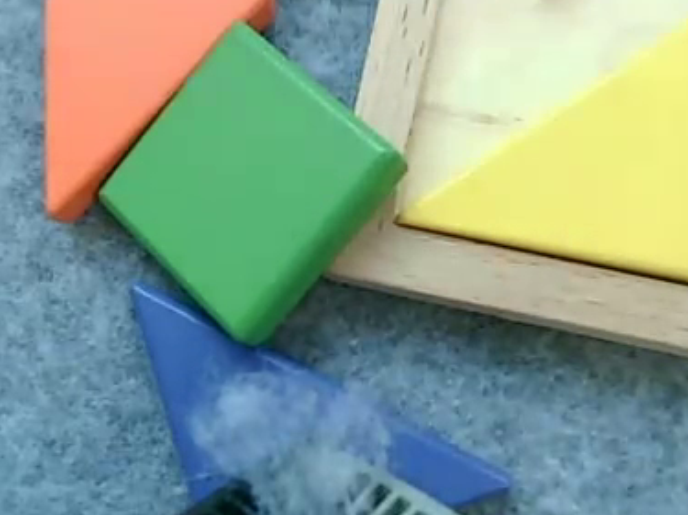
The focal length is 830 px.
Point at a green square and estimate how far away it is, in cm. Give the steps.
Pixel: (255, 176)
Opposite edges: (172, 273), (326, 91)
Apparent size = sqrt((326 - 172)^2 + (273 - 91)^2) = 238 px
Actual size: about 3.5 cm
Distance = focal length * actual size / apparent size = 830 * 3.5 / 238 = 12.2 cm
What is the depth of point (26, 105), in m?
0.14
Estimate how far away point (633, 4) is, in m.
0.13
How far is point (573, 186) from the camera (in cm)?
12.3
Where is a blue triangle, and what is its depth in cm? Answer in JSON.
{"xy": [193, 354], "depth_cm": 12.4}
